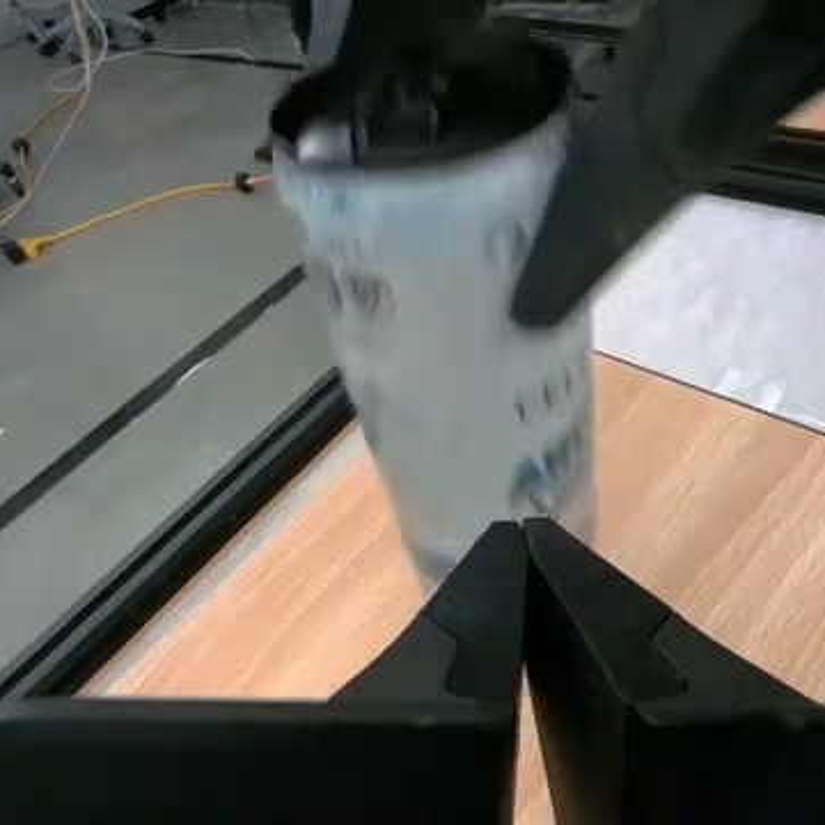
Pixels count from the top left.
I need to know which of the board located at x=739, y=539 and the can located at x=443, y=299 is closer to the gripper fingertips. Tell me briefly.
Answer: Closest is the can.
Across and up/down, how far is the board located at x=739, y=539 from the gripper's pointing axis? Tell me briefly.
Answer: You'd move 8.9 cm right and 6.9 cm down.
